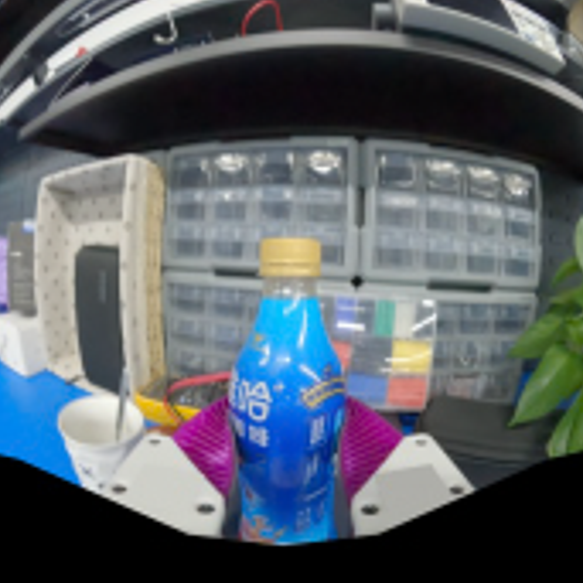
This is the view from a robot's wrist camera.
Pixel (x=346, y=253) — depth?
Answer: 14.2 inches
Give me the range from the camera to pixel (x=475, y=325).
Answer: 13.6 inches
Between pixel (x=349, y=39) and pixel (x=346, y=253), how far is it?
Answer: 9.8 inches
Could you estimate how far pixel (x=52, y=219) is from the camera?
Answer: 15.3 inches
What depth does the camera see pixel (x=393, y=76) at?
Answer: 9.9 inches
For the log: distance between pixel (x=485, y=329) and pixel (x=52, y=219)?
Answer: 28.1 inches
